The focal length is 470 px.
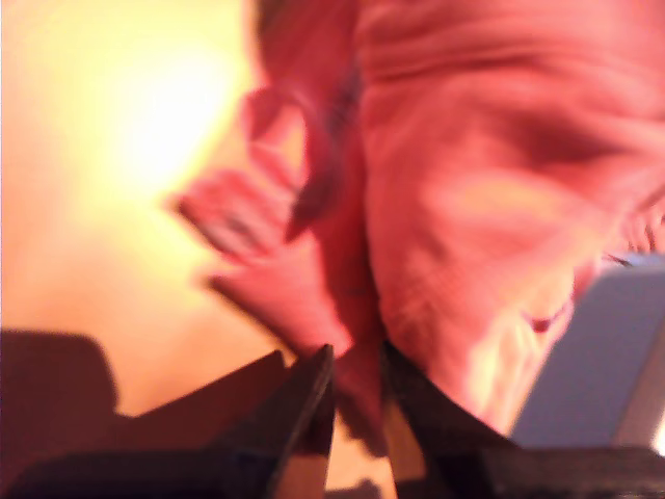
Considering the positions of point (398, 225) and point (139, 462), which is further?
point (398, 225)

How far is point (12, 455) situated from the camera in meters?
0.126

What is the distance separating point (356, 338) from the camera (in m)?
0.151

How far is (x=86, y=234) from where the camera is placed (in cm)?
13.2

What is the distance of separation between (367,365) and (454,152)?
0.072 meters

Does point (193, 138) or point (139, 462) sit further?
point (193, 138)

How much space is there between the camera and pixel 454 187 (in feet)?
0.435

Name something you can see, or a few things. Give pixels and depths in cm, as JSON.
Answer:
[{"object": "soft coral-orange cotton underwear", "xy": [469, 209], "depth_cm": 13.2}]

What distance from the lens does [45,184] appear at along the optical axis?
129mm

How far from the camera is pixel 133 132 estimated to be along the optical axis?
0.451 feet

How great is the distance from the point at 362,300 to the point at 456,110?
64 millimetres

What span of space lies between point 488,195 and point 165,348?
0.105 metres

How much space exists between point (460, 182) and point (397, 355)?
0.052m

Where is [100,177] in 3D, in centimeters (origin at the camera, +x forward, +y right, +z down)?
(13.4, -6.9, -2.3)

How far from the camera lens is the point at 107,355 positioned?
5.29 inches

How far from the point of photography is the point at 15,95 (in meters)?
0.127

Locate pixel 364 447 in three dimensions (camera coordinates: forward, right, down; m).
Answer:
(0.164, 0.007, 0.066)

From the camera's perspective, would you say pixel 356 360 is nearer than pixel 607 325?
Yes
